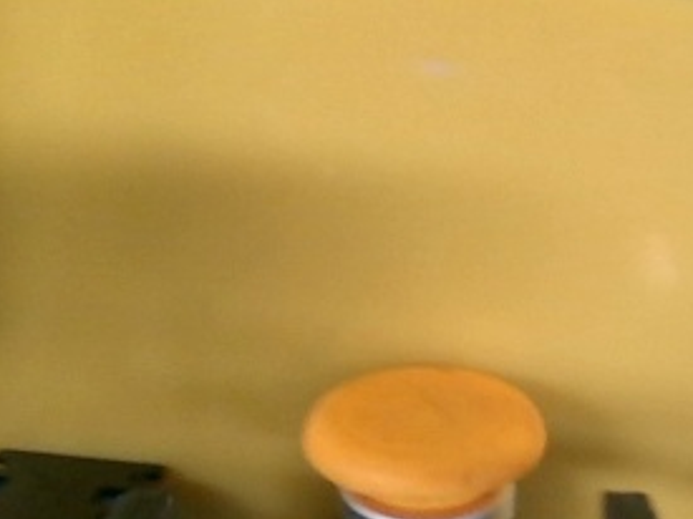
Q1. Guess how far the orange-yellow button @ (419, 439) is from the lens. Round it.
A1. Approximately 6 inches.

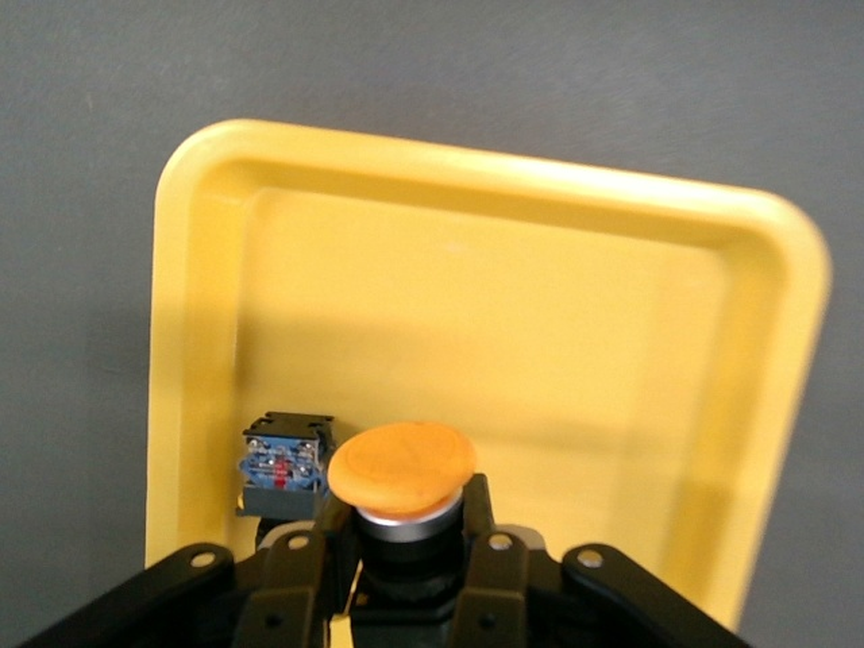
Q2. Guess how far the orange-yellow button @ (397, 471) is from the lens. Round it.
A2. Approximately 5 inches.

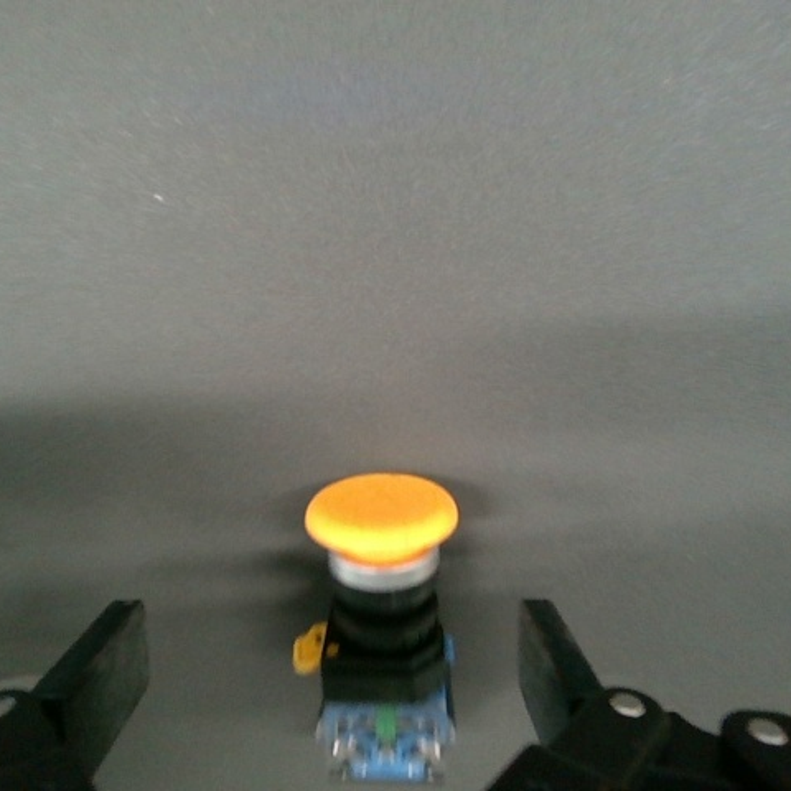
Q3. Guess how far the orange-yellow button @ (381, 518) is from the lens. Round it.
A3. Approximately 6 inches.

